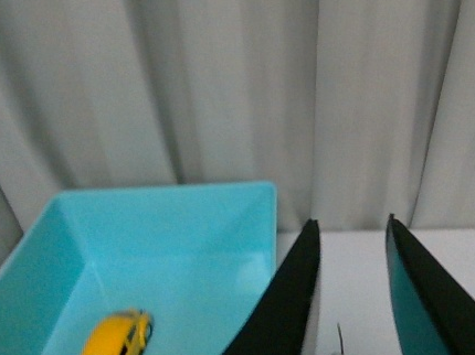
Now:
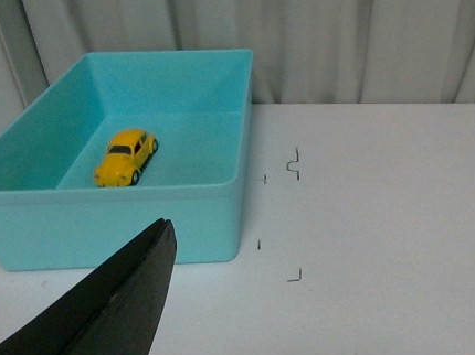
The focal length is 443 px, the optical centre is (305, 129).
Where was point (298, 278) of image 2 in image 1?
out of view
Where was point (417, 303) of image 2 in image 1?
out of view
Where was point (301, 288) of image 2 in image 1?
out of view
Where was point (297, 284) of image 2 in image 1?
out of view
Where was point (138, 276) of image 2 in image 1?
on the gripper
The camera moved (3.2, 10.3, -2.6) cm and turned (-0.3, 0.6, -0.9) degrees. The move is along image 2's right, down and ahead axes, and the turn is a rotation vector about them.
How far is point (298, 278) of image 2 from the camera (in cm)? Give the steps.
In image 1: out of view, so can't triangulate
Depth ≈ 41.0 cm
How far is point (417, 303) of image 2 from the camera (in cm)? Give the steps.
In image 1: out of view, so can't triangulate
Depth ≈ 38.9 cm
